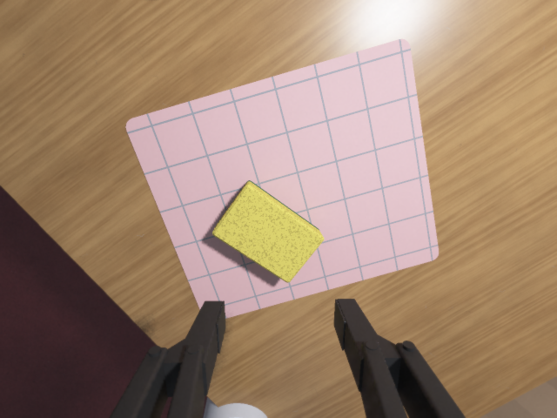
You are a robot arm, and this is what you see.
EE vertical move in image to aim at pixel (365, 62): Up
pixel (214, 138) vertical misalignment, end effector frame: Up: 90 mm
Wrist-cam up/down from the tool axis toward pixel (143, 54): Up
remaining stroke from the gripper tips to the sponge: 119 mm
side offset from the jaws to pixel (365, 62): Right: 83 mm
